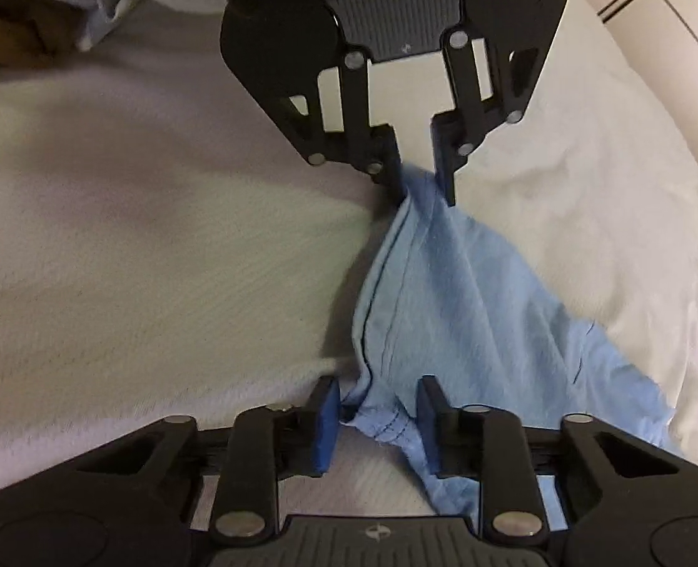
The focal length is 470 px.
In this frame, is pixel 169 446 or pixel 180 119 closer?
pixel 169 446

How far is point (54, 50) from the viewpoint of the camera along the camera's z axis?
0.15m

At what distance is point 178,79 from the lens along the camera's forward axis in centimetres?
18.8

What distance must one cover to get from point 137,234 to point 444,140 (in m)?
0.13

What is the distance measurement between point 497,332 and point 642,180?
394 millimetres

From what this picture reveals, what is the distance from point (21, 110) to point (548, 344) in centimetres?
27.3

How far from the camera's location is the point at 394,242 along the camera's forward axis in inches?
8.07

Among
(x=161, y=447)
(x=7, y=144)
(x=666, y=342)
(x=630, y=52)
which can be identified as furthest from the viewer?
(x=630, y=52)

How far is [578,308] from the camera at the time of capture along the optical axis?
0.915 feet

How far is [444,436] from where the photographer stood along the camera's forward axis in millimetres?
98

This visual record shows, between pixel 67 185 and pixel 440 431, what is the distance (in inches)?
5.61

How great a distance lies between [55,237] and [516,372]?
0.21 metres

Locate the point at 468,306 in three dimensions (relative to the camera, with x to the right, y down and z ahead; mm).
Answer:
(54, 10, 206)

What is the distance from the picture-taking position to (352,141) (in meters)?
0.18

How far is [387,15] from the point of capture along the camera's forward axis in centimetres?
13.5

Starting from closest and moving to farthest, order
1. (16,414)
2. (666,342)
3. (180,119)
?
(16,414)
(180,119)
(666,342)

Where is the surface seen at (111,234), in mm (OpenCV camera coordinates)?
(-81, -17, 143)

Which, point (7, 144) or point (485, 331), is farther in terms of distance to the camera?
point (485, 331)

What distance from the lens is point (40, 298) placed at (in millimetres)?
119

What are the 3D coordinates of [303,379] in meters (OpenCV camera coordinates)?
(-0.016, 0.033, 0.159)

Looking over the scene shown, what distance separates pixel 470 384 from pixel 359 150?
10.8cm

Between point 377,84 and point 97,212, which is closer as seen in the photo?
point 97,212

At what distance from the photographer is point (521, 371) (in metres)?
0.22
